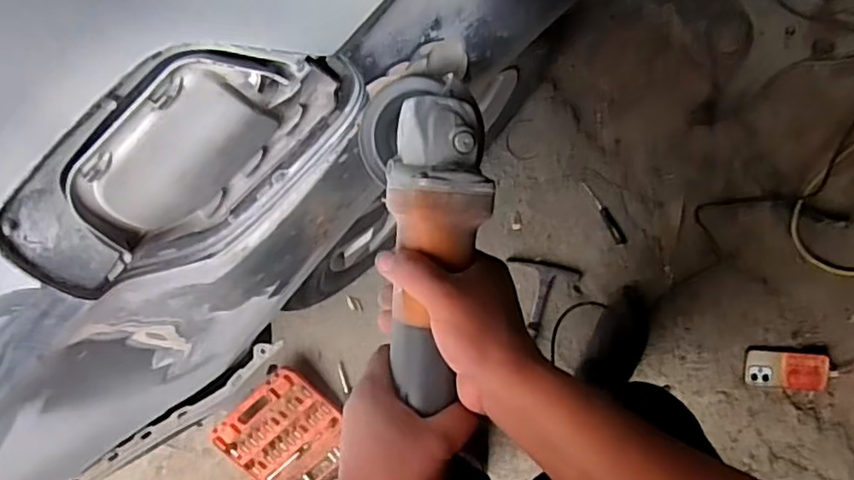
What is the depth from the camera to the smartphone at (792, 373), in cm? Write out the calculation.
Opposite edges: (744, 368), (830, 374)
Real size across the line of sight: about 17.7 cm
Size in pixels = sqrt((830 - 744)^2 + (374 - 368)^2) = 86 px
Focal length: about 620 px
Depth = focal length * real size / size in pixels = 620 * 17.7 / 86 = 127.6 cm
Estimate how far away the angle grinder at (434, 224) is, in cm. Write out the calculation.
Opposite edges: (426, 76), (450, 405)
Real size across the line of sight: about 24.6 cm
Size in pixels = sqrt((450 - 426)^2 + (405 - 76)^2) = 330 px
Depth = focal length * real size / size in pixels = 620 * 24.6 / 330 = 46.2 cm
